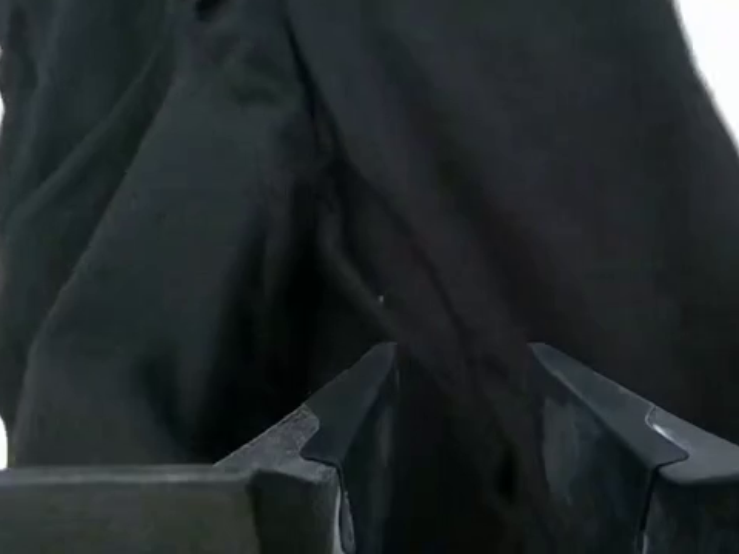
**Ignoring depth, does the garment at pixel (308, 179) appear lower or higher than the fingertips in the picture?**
higher

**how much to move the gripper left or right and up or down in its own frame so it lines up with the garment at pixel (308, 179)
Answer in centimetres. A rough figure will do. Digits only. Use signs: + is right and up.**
(-4, 3)

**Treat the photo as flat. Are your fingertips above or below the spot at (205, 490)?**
above

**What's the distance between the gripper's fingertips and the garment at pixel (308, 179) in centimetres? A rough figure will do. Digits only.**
9

